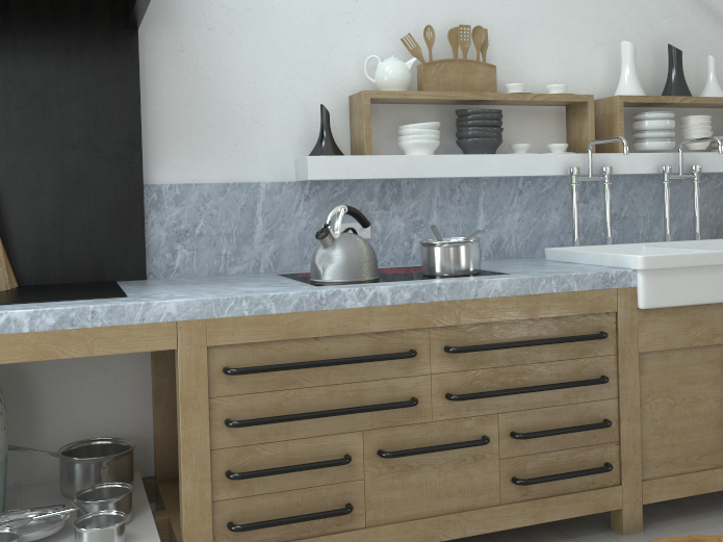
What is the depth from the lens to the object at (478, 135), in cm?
403.6
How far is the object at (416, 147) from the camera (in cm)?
392.9
